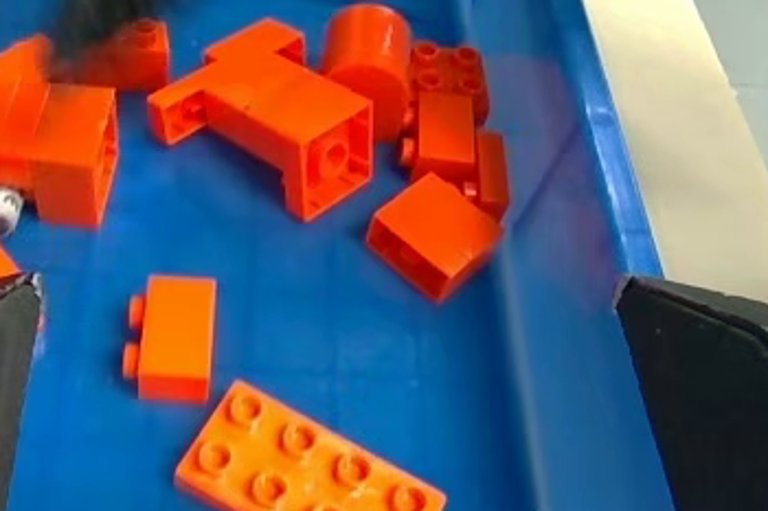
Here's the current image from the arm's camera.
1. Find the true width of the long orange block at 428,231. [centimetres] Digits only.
3.1
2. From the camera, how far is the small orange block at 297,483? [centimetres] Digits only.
20.2
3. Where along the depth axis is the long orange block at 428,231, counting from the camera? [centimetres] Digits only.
24.5
